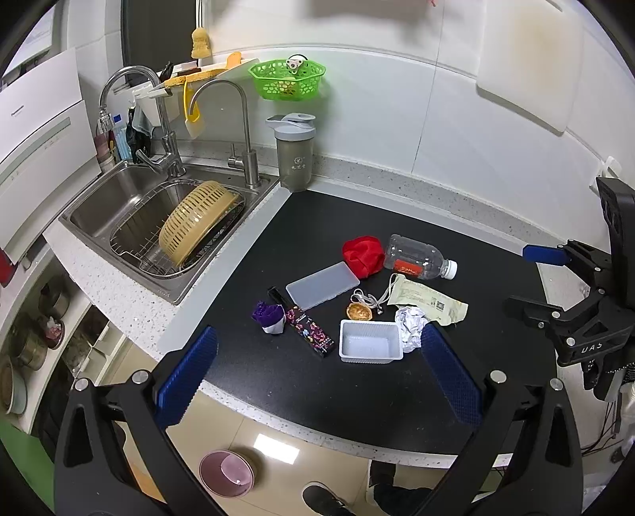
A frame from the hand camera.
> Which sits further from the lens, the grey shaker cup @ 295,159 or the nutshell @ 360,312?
The grey shaker cup
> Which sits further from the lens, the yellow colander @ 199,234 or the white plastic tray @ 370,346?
The yellow colander
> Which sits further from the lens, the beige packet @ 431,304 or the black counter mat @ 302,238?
The black counter mat
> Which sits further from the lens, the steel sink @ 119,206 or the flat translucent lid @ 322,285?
The steel sink
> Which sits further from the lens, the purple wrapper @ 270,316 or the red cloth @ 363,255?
The red cloth
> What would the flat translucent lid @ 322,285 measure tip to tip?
10.7 cm
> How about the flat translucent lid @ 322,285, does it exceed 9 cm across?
No
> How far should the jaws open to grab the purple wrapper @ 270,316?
4.6 cm
